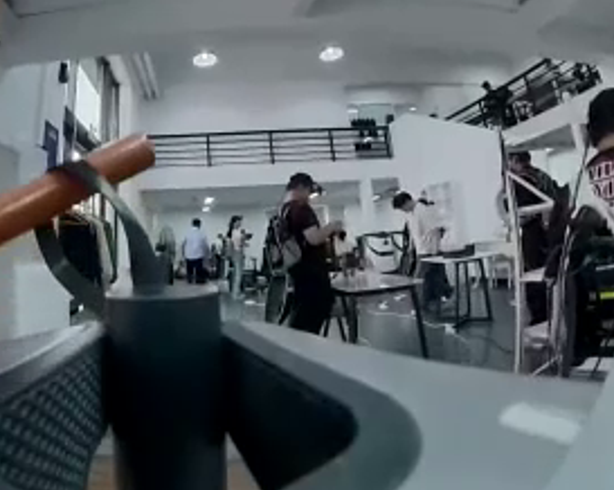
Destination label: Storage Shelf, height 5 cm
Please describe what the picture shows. The picture shows several people in a bright, white-walled indoor space with tables, seen past a dark cylinder and an orange-brown rod in the foreground.
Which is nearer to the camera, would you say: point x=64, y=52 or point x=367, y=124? point x=64, y=52
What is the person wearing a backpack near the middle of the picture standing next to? The person is standing next to a table.
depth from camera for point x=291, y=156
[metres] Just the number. 6.04
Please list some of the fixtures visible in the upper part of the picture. Ceiling lights, black railings
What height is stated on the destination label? The stated height is 5 cm.
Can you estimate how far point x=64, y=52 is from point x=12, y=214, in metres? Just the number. 2.23
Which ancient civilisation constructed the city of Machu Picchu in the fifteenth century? Machu Picchu was constructed by the Inca civilisation.
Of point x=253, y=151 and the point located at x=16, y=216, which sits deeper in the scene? point x=253, y=151
